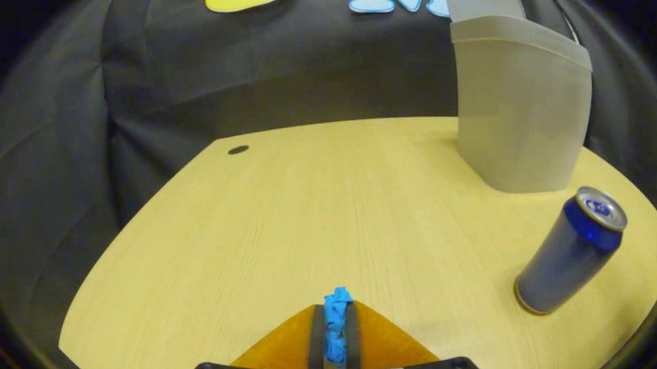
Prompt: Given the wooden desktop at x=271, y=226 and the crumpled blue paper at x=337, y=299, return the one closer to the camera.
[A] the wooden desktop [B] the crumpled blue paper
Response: B

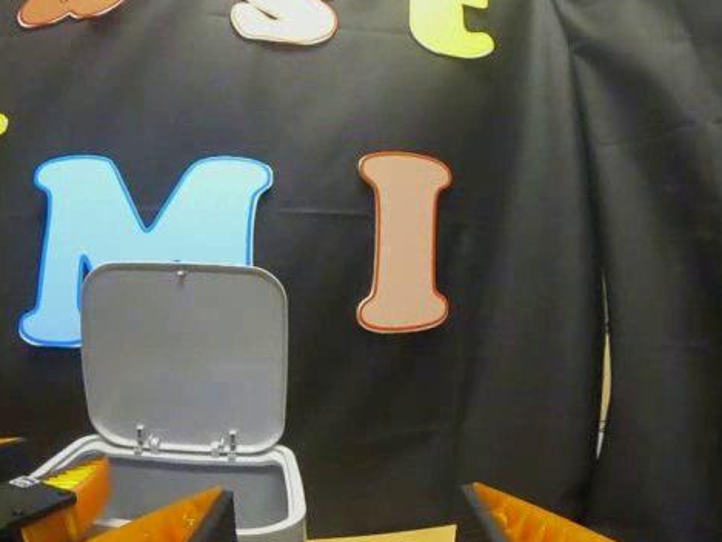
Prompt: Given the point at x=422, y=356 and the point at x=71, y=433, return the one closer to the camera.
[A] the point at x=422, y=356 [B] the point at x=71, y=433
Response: B

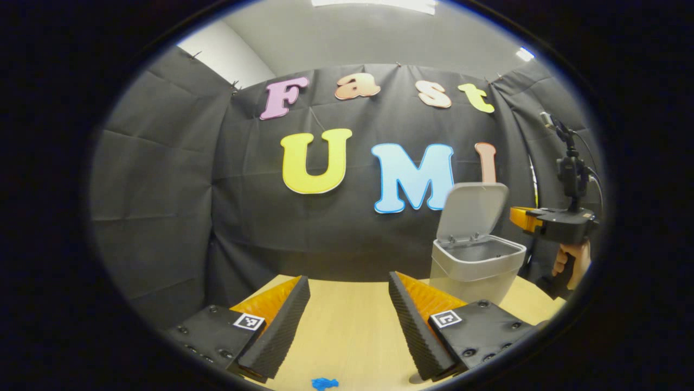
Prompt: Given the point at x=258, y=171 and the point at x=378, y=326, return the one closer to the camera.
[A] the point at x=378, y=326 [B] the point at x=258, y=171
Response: A

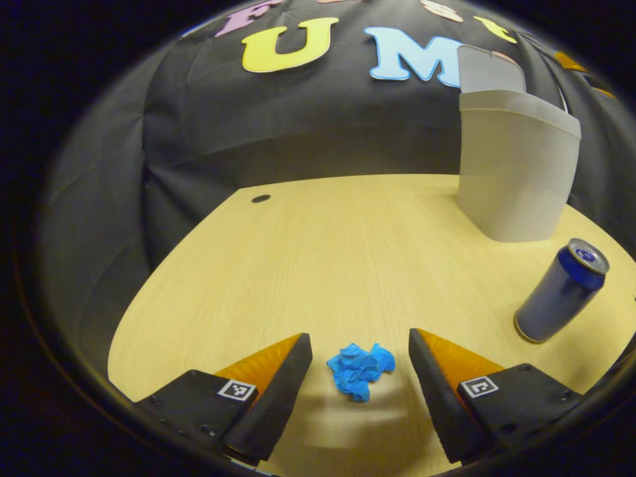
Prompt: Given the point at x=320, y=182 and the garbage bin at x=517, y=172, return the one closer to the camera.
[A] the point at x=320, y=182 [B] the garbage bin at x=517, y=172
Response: B

